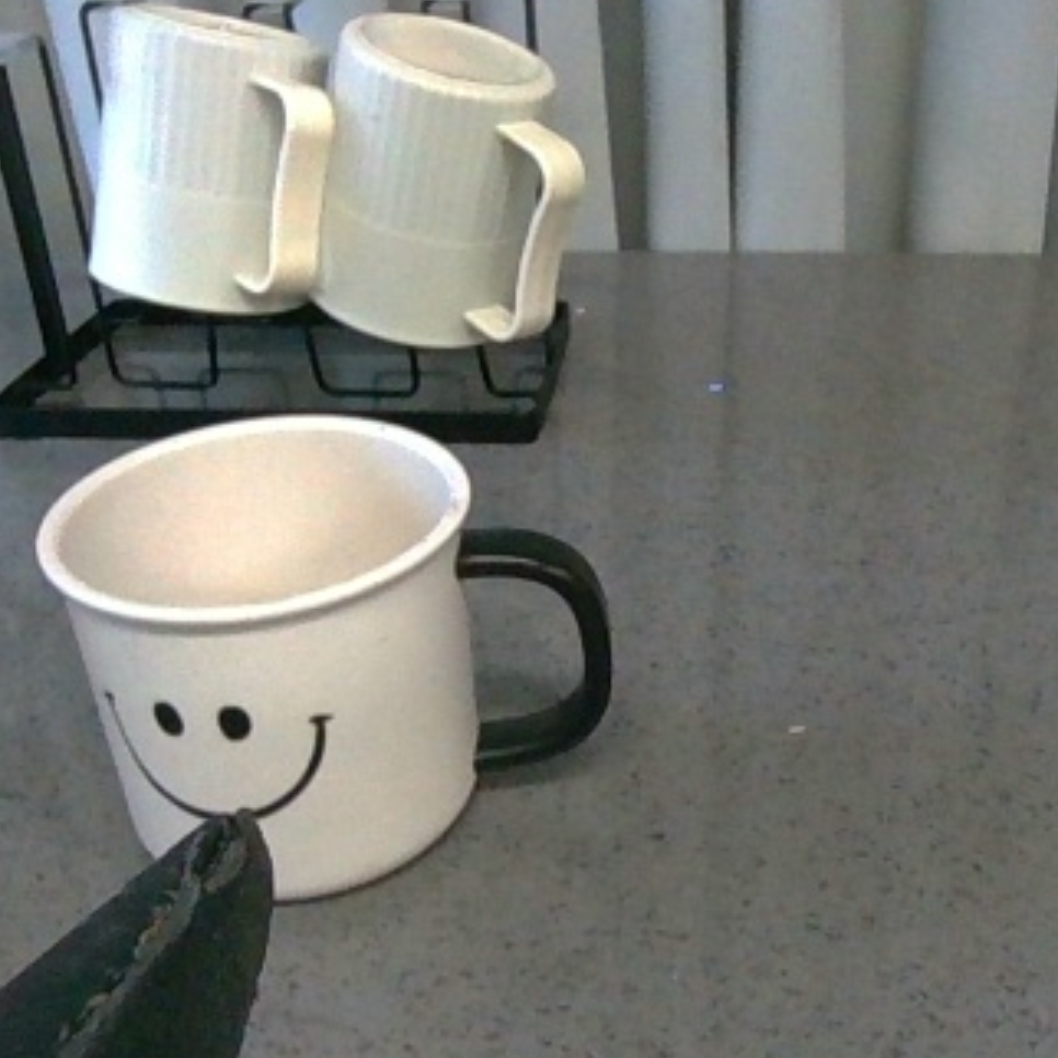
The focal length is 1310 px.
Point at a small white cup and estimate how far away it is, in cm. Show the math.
Position in the image: (215, 116)
Opposite edges: (198, 312), (225, 17)
Size in pixels = √((225 - 198)² + (312 - 17)²) = 296 px
Real size ≈ 10.4 cm
Depth = focal length × real size / size in pixels = 1310 × 10.4 / 296 = 46.0 cm
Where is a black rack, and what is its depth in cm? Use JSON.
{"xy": [142, 372], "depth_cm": 58.6}
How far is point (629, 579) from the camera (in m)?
0.436
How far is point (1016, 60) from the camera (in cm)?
69.1
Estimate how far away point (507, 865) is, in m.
0.320
